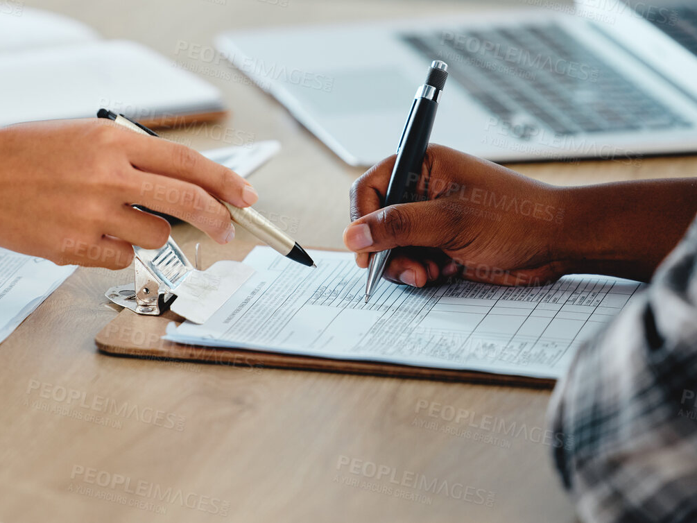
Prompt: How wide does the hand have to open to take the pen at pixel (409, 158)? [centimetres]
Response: Something like 1.2 cm.

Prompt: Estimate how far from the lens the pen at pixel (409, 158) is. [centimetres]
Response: It's about 78.7 cm away.

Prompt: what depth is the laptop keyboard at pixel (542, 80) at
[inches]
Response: 40.0 in or so.

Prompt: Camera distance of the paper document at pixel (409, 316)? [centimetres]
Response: It's about 75.2 cm away.

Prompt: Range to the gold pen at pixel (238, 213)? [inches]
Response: Somewhere near 30.1 in.

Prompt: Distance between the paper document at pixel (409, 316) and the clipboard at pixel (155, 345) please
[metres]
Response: Close to 0.114 m.

